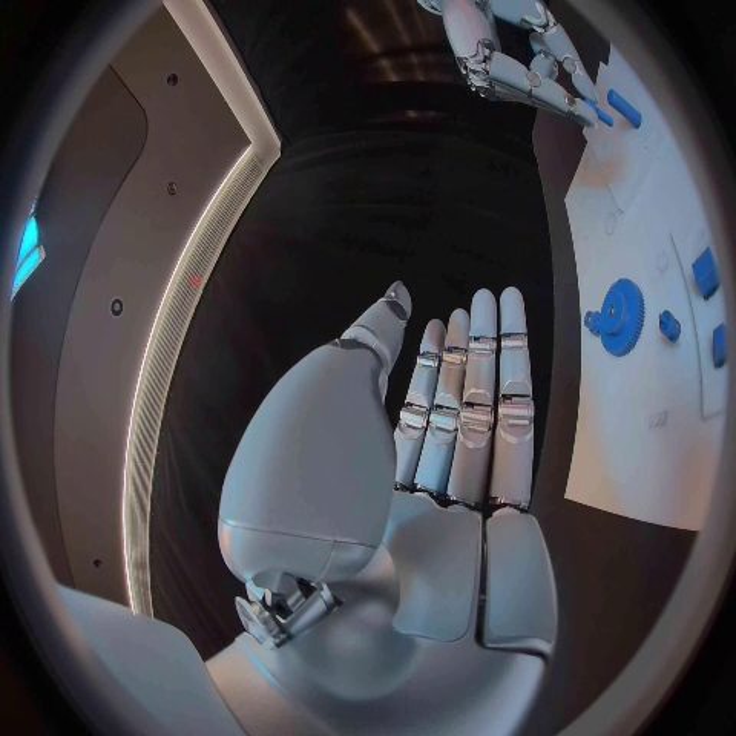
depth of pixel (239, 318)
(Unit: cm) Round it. 90 centimeters
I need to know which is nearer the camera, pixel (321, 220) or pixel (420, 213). pixel (420, 213)
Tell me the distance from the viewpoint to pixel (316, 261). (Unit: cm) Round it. 82 centimeters
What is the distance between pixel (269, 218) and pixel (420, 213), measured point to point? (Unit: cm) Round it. 88 centimeters
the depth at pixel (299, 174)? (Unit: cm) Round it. 104 centimeters
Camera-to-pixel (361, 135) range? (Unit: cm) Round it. 95 centimeters
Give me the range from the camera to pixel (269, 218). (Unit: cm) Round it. 103 centimeters
